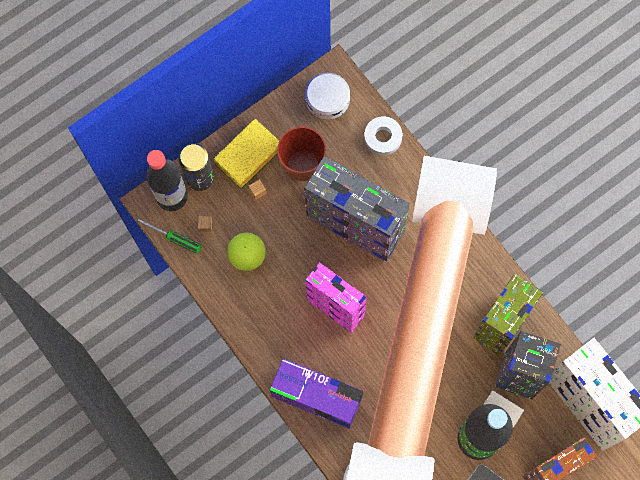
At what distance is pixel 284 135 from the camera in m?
2.458

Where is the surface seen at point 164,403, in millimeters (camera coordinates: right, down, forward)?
(-373, 392, 3206)

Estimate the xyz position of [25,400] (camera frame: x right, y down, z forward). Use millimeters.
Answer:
(-707, 385, 3212)

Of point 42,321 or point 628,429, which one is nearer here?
point 628,429

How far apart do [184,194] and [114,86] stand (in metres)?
1.012

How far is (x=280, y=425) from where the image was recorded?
3.189m

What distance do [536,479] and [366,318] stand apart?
43.0 cm

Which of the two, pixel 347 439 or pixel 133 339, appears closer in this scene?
pixel 347 439

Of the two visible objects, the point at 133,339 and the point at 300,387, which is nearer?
the point at 300,387

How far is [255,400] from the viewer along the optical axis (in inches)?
126.18

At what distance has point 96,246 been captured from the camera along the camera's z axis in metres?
3.306

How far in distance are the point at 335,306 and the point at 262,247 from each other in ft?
0.671

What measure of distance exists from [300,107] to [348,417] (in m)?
0.618

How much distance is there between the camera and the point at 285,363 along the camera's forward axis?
7.732 ft

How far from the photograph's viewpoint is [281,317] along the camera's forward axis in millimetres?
2467

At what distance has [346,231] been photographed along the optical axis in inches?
96.09

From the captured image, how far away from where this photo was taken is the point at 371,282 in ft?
8.142
